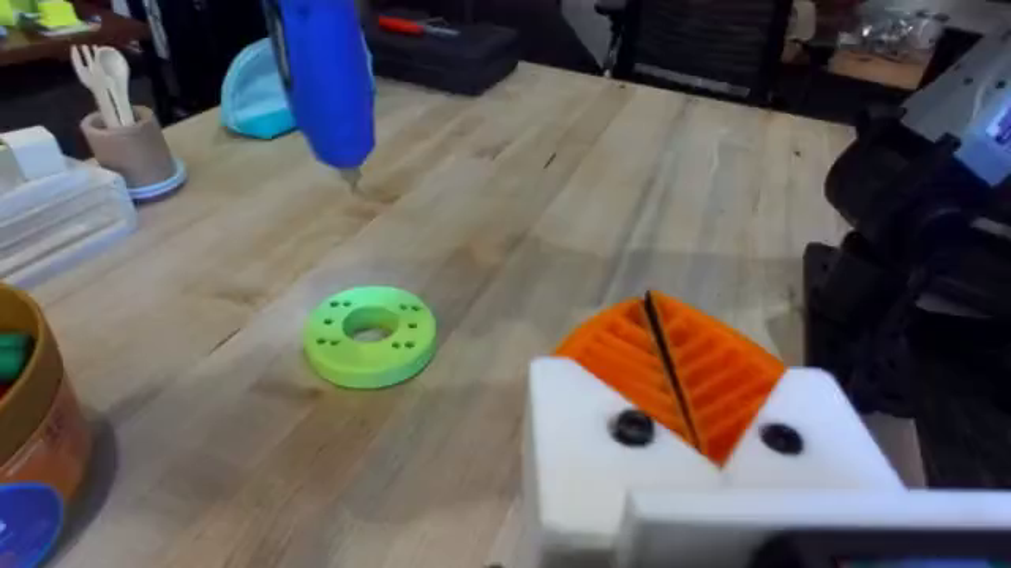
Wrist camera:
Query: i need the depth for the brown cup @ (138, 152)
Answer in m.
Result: 0.510 meters.
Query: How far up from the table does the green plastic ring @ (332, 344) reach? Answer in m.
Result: 0.021 meters.
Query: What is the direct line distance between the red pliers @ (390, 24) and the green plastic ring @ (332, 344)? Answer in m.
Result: 0.605 meters.
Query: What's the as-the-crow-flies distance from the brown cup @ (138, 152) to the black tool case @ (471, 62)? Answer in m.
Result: 0.431 meters.
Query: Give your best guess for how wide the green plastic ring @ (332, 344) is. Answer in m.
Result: 0.086 meters.
